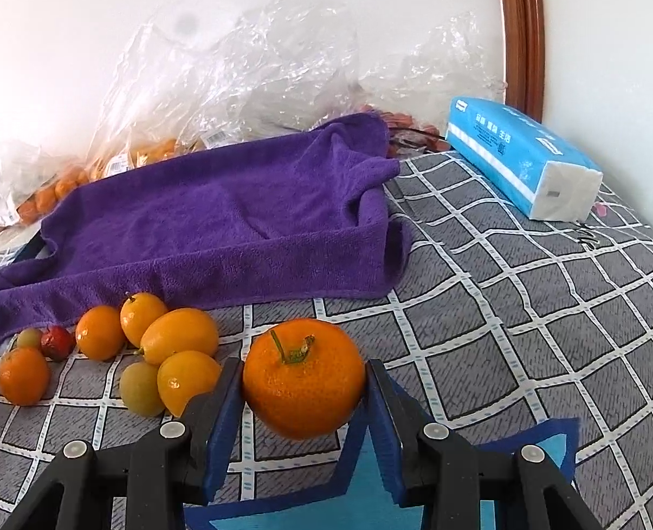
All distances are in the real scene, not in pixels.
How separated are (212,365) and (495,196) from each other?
0.24 m

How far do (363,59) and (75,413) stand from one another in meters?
0.54

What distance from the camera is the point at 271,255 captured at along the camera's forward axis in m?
0.18

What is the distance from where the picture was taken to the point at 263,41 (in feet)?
0.86

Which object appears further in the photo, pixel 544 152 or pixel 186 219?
pixel 186 219

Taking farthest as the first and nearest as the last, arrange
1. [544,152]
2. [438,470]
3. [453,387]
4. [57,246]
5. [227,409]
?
[57,246], [544,152], [453,387], [227,409], [438,470]

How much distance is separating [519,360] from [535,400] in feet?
0.07

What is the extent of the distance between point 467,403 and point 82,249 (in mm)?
342

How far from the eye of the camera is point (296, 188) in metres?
0.30

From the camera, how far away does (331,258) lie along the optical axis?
0.18 meters

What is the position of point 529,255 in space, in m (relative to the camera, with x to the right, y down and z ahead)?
(0.133, -0.008, 0.190)

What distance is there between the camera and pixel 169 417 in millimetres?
137

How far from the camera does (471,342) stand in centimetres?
14.9

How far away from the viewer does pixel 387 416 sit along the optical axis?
8.0 centimetres

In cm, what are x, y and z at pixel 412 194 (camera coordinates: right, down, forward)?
(7.5, -6.2, 28.1)

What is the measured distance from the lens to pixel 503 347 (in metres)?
0.14

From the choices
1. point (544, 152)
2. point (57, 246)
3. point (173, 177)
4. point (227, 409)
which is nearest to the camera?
point (227, 409)

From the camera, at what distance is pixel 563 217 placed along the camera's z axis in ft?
0.76

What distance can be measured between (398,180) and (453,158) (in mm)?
66

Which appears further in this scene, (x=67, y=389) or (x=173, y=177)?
(x=173, y=177)

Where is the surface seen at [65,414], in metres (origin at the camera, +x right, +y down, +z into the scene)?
(-0.148, 0.084, 0.132)

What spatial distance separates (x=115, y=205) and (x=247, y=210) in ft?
0.60

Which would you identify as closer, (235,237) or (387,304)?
(387,304)
